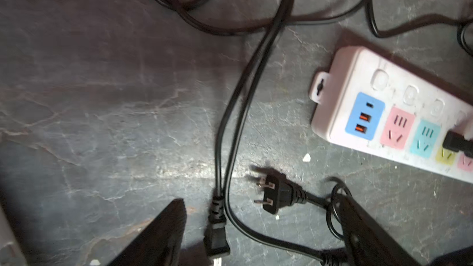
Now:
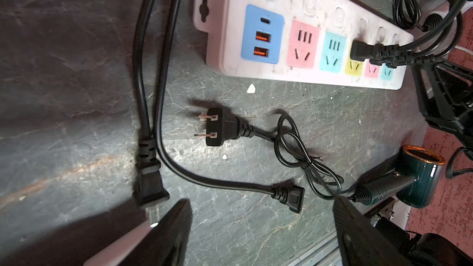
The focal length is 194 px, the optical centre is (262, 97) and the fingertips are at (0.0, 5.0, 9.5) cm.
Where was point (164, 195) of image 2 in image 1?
[227, 249]
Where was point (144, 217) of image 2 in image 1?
[210, 262]
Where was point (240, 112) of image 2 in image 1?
[294, 178]
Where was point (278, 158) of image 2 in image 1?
[329, 228]
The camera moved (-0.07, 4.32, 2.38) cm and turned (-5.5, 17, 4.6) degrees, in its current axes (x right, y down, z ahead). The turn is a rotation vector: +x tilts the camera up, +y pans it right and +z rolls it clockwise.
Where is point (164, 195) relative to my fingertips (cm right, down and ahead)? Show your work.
Same point in image 1: (227, 249)
Lens distortion: small, but non-square pixels can throw off triangulation
Depth ≈ 12.9 cm
Right of the camera ≈ -6.5 cm
Down from the camera ≈ 6.1 cm
From the fingertips = (right, down, depth) - fingertips = (-6.5, 6.1, 12.9) - (0.0, 5.0, 9.5) = (-6.5, 1.1, 3.4) cm
Would closing now pinch that exact spot? no
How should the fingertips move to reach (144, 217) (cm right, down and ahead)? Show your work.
Same point in image 1: (210, 262)
Lens distortion: small, but non-square pixels can throw off triangulation
Depth ≈ 14.8 cm
Right of the camera ≈ -9.0 cm
Down from the camera ≈ 8.6 cm
From the fingertips = (right, down, depth) - fingertips = (-9.0, 8.6, 14.8) - (0.0, 5.0, 9.5) = (-9.0, 3.6, 5.3) cm
Would closing now pinch that exact spot? no
